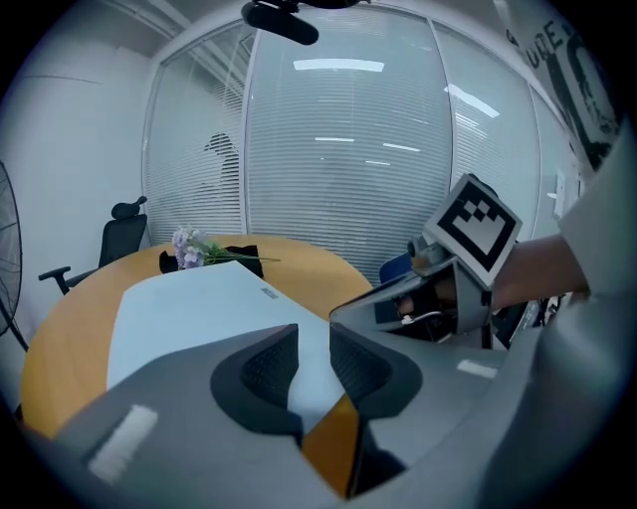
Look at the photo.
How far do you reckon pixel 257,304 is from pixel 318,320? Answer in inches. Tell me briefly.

As the crow flies, pixel 257,304 to pixel 318,320 is 3.4 inches.

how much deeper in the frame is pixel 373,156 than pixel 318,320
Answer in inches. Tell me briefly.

The extra depth of pixel 373,156 over pixel 318,320 is 17.2 inches.

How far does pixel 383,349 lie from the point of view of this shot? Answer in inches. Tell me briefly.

Pixel 383,349 has a depth from the camera of 2.4 inches.

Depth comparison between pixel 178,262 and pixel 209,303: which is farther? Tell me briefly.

For pixel 178,262 versus pixel 209,303, the deeper object is pixel 178,262.

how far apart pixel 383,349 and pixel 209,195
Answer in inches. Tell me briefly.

Going straight from pixel 383,349 to pixel 209,195 covers 40.7 inches.

